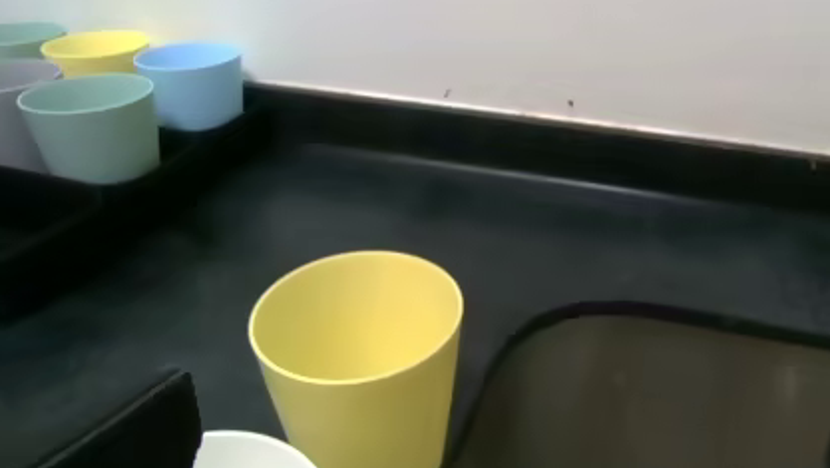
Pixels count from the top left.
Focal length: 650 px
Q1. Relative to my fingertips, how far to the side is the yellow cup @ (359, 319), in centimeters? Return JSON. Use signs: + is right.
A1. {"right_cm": -7.0}

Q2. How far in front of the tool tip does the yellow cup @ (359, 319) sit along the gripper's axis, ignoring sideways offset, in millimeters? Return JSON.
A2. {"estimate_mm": 148}

